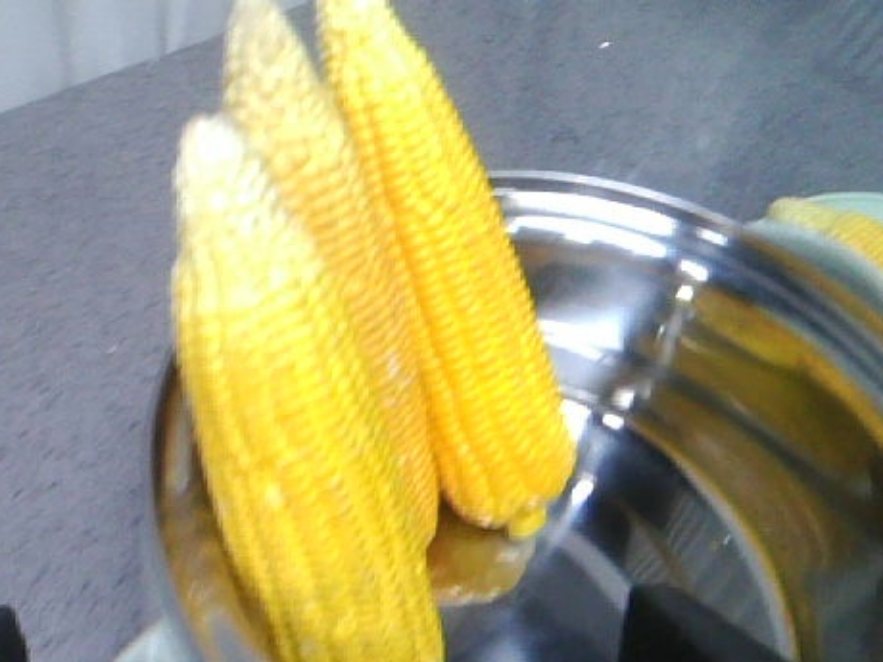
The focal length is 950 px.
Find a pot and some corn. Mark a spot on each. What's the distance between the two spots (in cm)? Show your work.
Pot: at (768, 432), depth ≈ 32.7 cm
Corn: at (325, 545), depth ≈ 24.2 cm
Offset in the image plane ≈ 15.4 cm
Depth offset = 32.7 - 24.2 = 8.5 cm
Distance = √(offset in the image plane² + depth offset²) = √(15.4² + 8.5²) = 17.6 cm
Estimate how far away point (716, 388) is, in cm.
33.9
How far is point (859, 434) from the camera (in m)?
0.296
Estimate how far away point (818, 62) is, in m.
0.687
